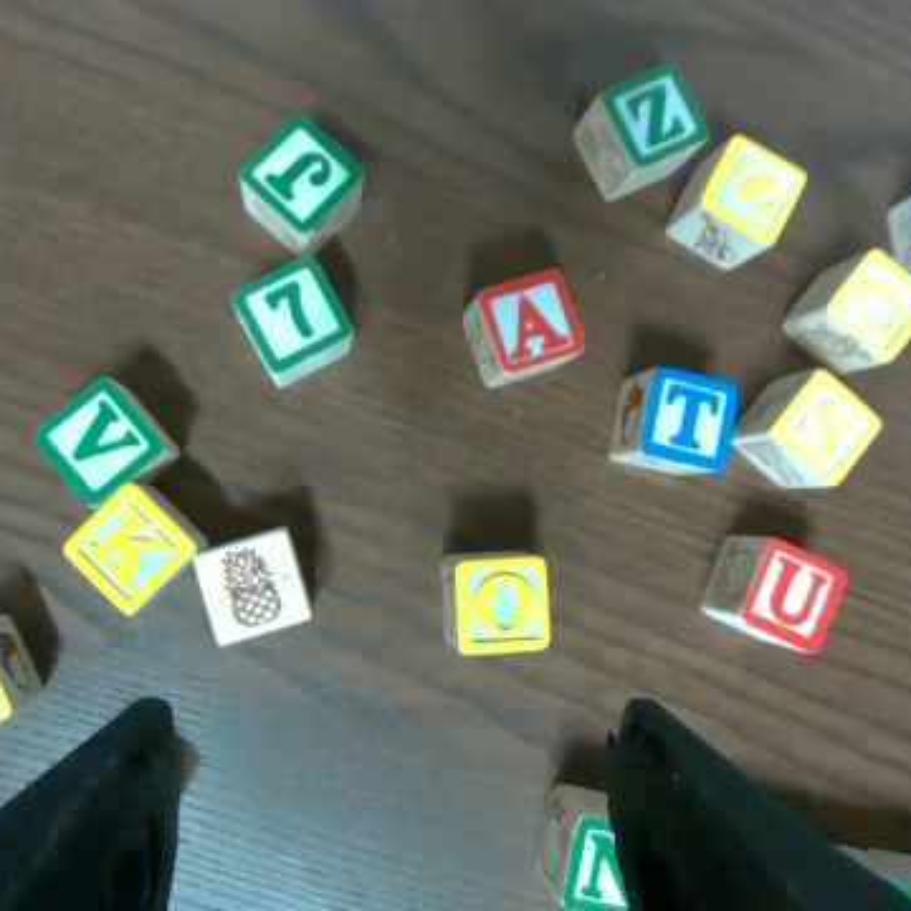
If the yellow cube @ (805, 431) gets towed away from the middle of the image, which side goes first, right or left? Right.
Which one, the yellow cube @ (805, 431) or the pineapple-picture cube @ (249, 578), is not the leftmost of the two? The yellow cube.
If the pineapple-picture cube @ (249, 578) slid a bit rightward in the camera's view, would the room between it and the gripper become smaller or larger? Smaller.
